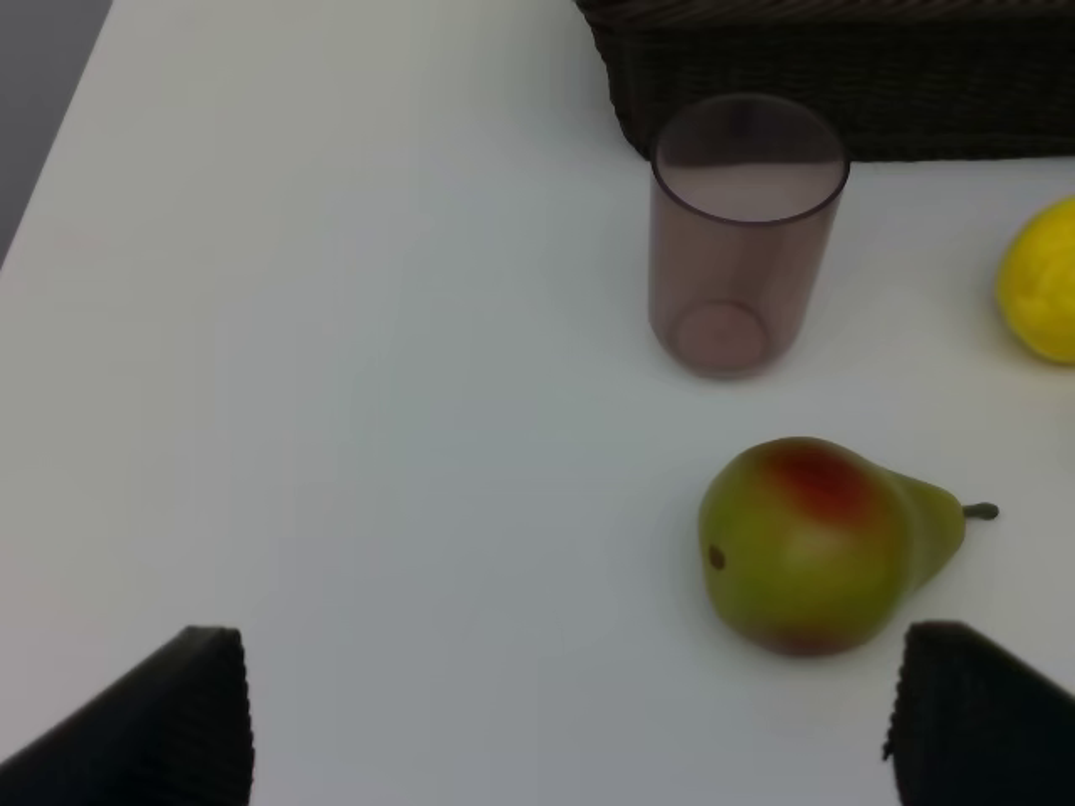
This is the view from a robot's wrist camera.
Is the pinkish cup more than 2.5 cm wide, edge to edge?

yes

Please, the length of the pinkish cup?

9.6 cm

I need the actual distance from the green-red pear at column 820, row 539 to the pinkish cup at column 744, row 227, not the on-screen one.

9.2 cm

